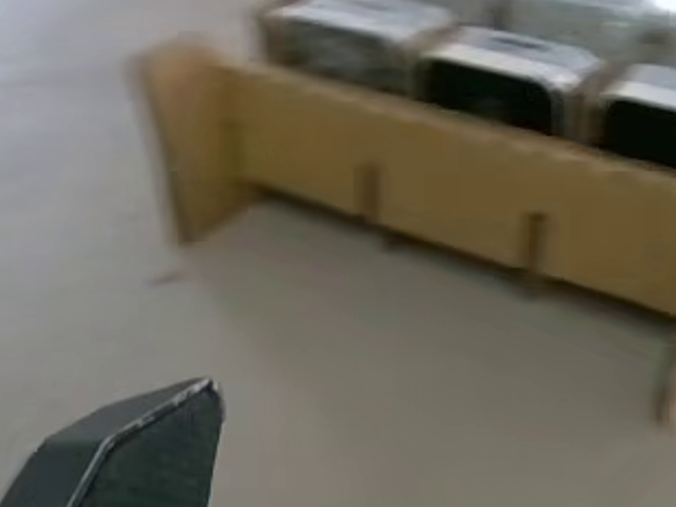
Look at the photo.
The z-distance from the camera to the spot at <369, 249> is 25.0 centimetres.
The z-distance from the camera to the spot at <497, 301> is 22.5 centimetres.
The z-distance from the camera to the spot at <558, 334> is 21.0 centimetres.
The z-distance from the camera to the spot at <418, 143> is 22.4 centimetres.
